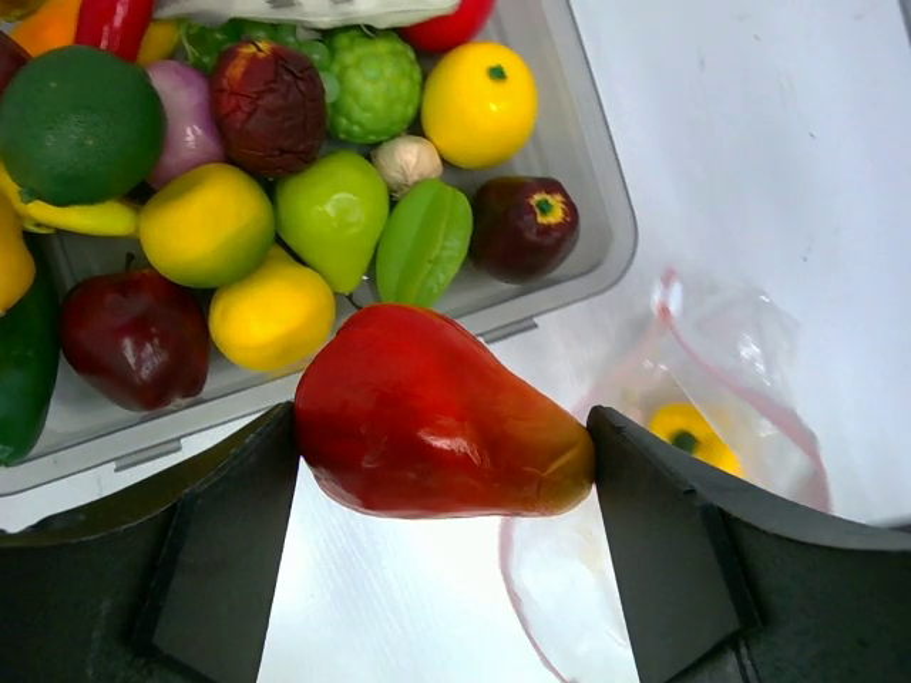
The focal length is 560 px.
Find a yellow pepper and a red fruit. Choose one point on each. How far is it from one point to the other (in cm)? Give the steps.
Yellow pepper: at (678, 423), depth ≈ 42.2 cm
Red fruit: at (416, 426), depth ≈ 12.6 cm
Offset across the image ≈ 18.2 cm
Depth offset = 42.2 − 12.6 = 29.6 cm
Distance = √(offset across the image² + depth offset²) = √(18.2² + 29.6²) = 34.7 cm
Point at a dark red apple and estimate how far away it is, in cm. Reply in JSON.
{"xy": [134, 330], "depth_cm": 31.3}
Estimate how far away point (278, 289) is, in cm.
33.5
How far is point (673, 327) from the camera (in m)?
0.460
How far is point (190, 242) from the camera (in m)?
0.293
